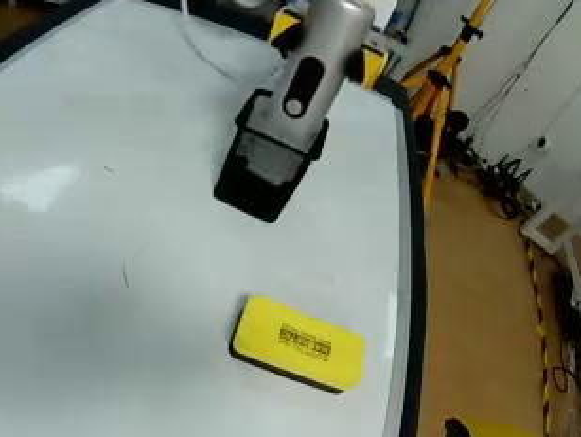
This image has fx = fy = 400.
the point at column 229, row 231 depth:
15 inches.
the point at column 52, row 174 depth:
13 inches.
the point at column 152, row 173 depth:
15 inches.
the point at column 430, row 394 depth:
51 inches.
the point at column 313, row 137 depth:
14 inches.
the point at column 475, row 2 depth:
75 inches.
